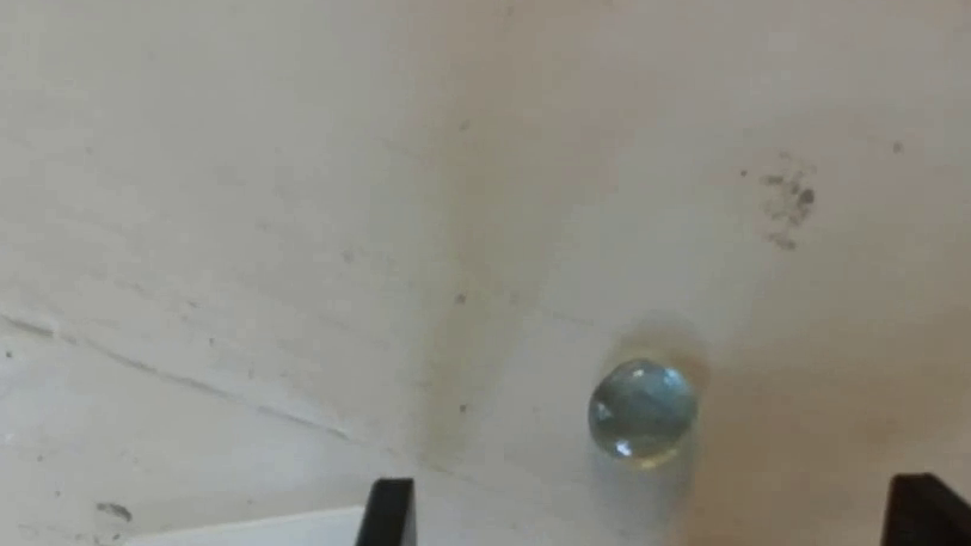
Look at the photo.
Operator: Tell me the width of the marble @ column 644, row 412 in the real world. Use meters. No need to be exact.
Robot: Something like 0.02 m.
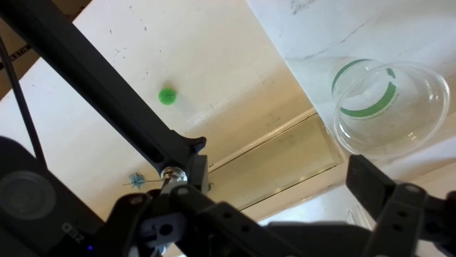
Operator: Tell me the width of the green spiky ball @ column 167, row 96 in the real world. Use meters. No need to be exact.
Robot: Something like 0.04 m.
